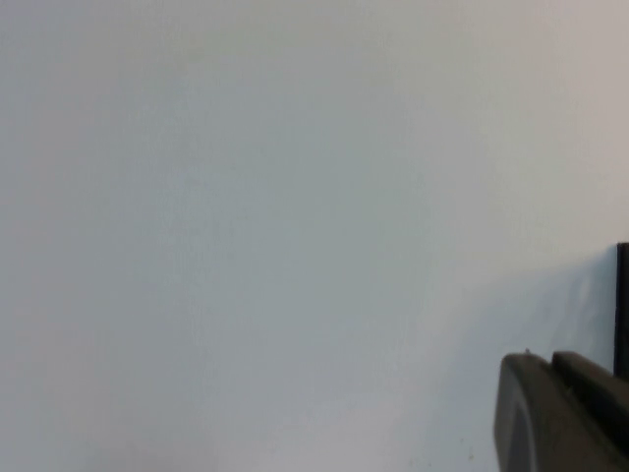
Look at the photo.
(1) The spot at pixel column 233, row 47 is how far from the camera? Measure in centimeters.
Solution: 47.6 cm
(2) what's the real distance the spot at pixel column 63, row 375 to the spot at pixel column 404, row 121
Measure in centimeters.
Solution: 35.7 cm
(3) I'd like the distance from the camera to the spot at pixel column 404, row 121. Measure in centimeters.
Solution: 46.2 cm
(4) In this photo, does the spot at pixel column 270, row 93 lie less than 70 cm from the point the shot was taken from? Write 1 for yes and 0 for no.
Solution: 1
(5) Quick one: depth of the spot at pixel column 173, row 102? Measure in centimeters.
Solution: 48.5 cm
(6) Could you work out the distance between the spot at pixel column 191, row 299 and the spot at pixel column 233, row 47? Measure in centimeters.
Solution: 20.8 cm
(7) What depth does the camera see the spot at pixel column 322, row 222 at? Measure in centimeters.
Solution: 47.5 cm
